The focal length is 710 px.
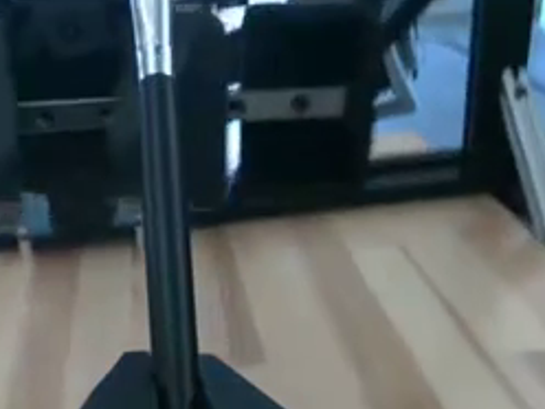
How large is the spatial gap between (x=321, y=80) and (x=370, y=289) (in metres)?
0.33

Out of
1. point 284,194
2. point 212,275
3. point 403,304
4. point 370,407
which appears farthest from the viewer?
point 212,275

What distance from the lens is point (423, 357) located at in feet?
1.53

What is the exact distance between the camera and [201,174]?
21.5cm

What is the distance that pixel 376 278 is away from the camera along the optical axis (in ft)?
1.84

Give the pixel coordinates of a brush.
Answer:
[150,106]

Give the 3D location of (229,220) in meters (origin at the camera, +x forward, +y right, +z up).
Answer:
(0.661, -0.042, -0.016)

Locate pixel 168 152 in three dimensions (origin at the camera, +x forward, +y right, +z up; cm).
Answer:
(10.3, -1.5, 0.7)

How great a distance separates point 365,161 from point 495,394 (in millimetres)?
249

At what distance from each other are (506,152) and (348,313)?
237 mm

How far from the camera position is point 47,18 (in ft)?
0.72

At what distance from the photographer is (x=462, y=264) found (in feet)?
1.88

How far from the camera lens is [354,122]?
235mm

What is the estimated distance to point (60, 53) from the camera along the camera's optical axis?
21.9 centimetres

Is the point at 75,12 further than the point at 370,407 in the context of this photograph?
No

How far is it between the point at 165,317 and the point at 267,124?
14.7 centimetres

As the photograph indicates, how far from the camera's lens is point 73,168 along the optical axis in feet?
0.74

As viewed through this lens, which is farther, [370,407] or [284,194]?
[370,407]
